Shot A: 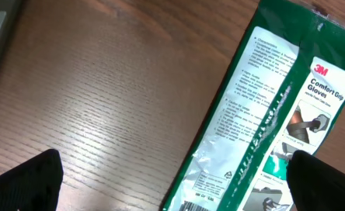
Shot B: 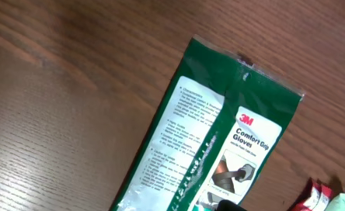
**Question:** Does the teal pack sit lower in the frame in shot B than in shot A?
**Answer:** yes

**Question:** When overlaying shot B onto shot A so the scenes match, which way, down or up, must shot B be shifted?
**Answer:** up

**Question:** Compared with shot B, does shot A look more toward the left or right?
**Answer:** left

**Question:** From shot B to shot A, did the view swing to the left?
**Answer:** yes

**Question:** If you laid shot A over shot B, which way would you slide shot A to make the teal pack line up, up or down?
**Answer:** down

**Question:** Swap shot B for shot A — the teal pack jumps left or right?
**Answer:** right

